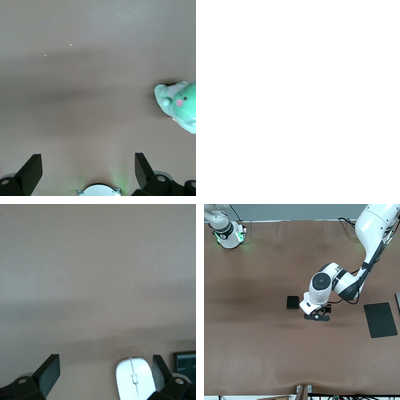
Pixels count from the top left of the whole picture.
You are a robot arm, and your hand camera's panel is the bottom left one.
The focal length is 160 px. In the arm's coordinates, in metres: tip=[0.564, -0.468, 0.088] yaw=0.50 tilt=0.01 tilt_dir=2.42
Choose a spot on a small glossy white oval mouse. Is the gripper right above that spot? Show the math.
Small glossy white oval mouse: pixel (134, 377)
Going straight down, the gripper lands at: (109, 337)
Offset right in the image ≈ 0.038 m
Offset up in the image ≈ -0.057 m
Image right, in the arm's axes = (cos(yaw), sin(yaw)) = (cos(0.50), sin(0.50)) = (0.878, 0.479)
Image up, in the arm's axes = (-sin(yaw), cos(yaw)) = (-0.479, 0.878)
Move = offset right × image right + offset up × image up = 0.038 × (0.878, 0.479) + (-0.057) × (-0.479, 0.878) = (0.061, -0.032) m
Target = tip + move = (0.564, -0.468) + (0.061, -0.032) = (0.625, -0.500) m
Length of the move = √(0.061² + (-0.032)²) = 0.069 m
Lined up (within 0.02 m)? 0.069 ≥ 0.02, so no
